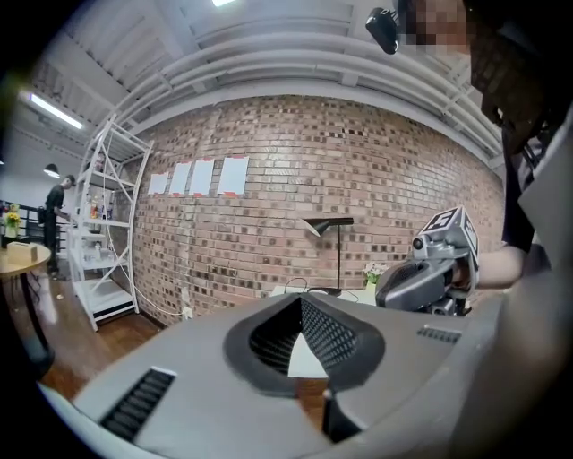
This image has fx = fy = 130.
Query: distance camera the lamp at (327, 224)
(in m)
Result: 0.755
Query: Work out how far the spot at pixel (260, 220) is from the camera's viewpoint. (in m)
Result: 0.873
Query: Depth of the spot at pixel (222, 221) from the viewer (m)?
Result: 0.879
